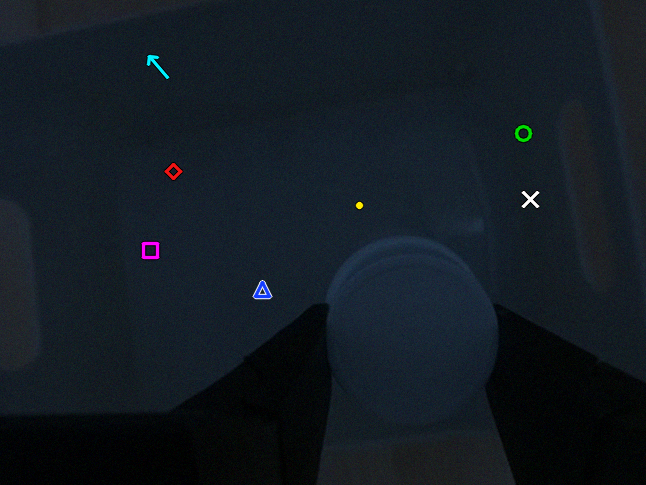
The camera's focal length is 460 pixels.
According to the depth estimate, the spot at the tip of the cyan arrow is 155 mm from the camera.
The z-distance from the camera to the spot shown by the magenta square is 217 mm.
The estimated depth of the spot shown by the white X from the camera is 174 mm.
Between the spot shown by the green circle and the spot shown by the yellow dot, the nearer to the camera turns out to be the spot shown by the green circle.
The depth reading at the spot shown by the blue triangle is 207 mm.
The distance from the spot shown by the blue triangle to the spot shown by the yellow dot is 57 mm.
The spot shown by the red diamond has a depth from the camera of 217 mm.
